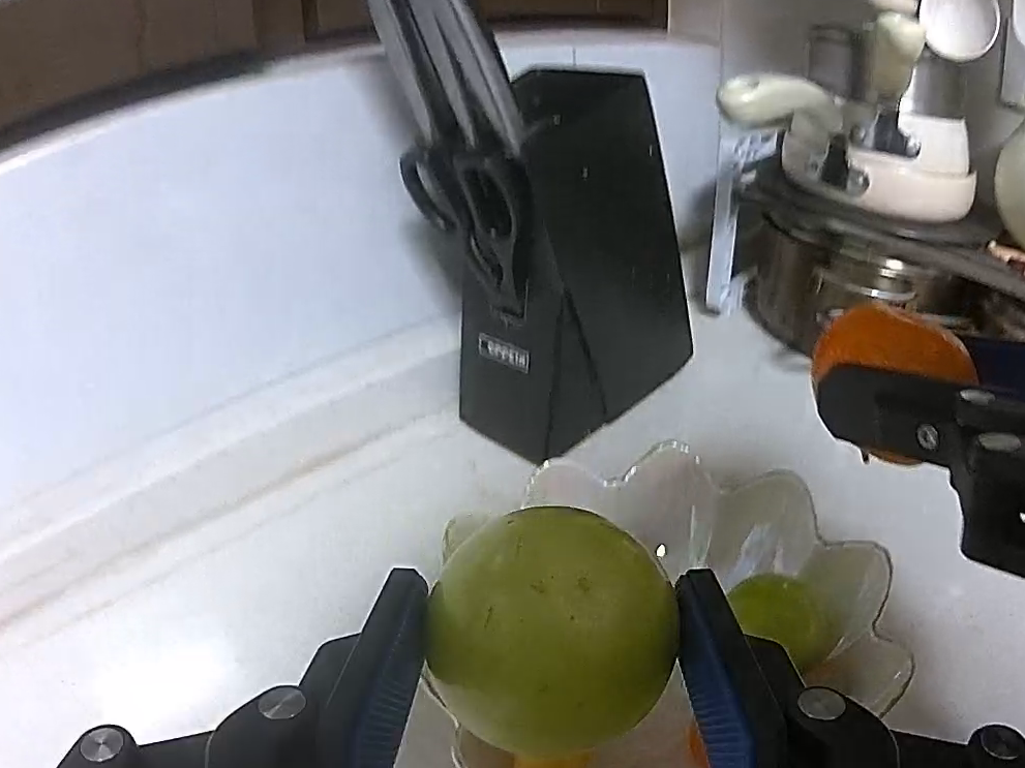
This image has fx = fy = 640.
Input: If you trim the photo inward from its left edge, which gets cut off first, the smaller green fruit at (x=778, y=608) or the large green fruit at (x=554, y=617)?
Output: The large green fruit.
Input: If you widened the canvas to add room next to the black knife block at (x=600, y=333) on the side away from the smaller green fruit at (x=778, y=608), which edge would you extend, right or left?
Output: Left.
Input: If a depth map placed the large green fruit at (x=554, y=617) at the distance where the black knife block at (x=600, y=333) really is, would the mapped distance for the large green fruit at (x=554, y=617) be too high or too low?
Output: Too high.
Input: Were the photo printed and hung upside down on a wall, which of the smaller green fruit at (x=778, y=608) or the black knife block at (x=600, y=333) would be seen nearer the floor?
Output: The black knife block.
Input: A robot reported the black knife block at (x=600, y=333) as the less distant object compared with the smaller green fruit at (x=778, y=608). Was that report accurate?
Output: No.
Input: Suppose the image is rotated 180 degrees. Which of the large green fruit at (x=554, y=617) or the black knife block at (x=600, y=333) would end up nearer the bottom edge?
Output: The black knife block.
